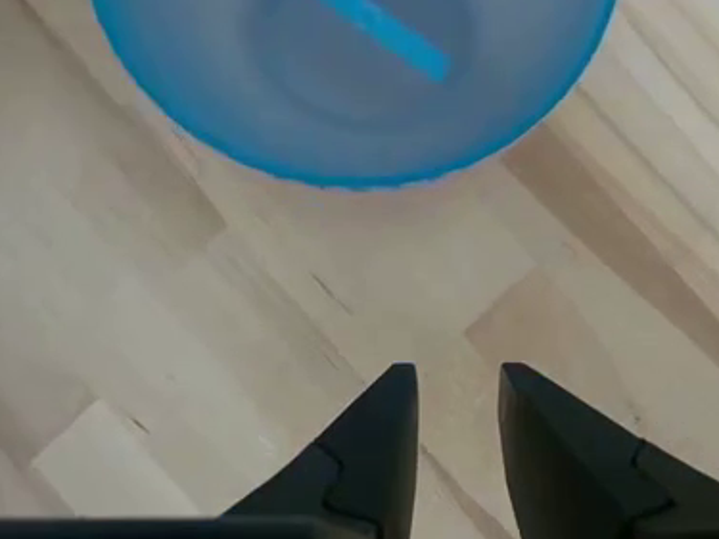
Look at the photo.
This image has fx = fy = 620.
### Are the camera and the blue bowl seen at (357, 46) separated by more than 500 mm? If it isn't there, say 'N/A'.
no

